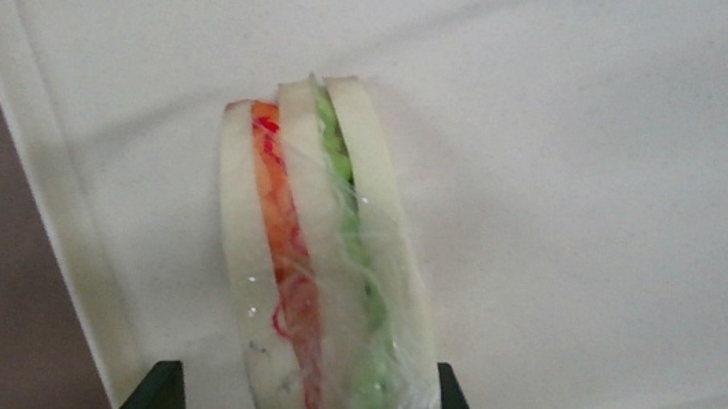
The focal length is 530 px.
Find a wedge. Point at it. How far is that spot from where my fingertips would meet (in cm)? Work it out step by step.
Where the fingertips would meet: pixel (307, 380), depth ~ 16.3 cm
Wedge: pixel (323, 313), depth ~ 12.7 cm
Ahead = object depth - fingertip depth = 12.7 - 16.3 = -3.6 cm
Right of the fingertips ~ 0.6 cm
Down from the fingertips ~ -2.8 cm
Straight-line distance = sqrt(ahead**2 + right**2 + down**2) = sqrt((-3.6)**2 + 0.6**2 + (-2.8)**2) = 4.6 cm
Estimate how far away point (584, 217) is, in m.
0.186
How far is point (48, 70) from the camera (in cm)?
18.0
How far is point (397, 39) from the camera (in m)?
0.177
